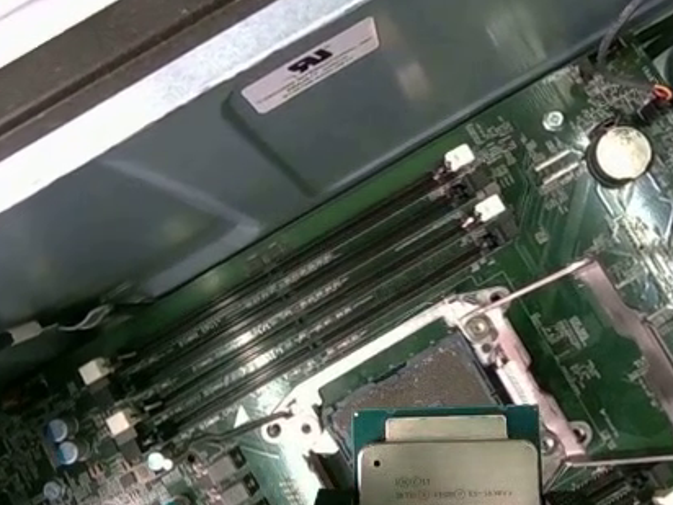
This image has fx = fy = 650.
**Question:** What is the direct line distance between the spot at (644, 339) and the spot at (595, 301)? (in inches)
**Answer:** 0.9 in.

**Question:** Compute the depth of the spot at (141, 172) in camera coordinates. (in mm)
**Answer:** 137 mm.

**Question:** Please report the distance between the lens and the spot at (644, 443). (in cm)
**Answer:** 22.1 cm.

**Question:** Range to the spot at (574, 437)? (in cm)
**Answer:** 20.9 cm.

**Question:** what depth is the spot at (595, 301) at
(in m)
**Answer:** 0.227 m.

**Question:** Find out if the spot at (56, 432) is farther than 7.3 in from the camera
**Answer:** Yep.

